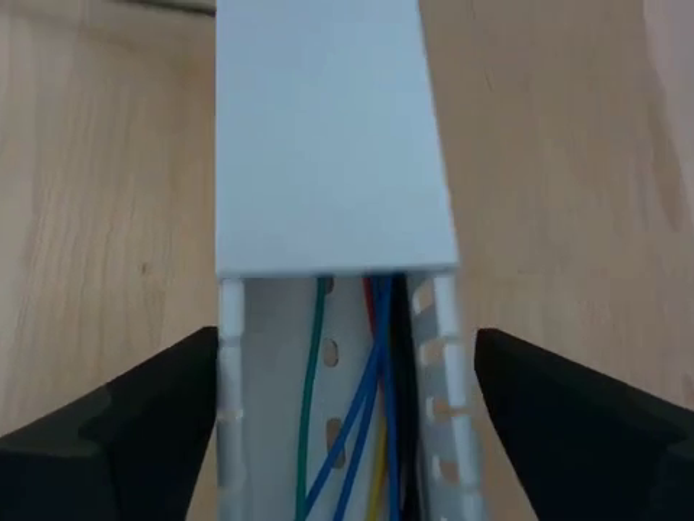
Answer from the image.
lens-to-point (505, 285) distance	15.0 cm
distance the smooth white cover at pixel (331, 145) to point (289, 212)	1.7 cm
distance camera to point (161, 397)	7.0 cm
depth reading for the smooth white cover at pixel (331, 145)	10.0 cm
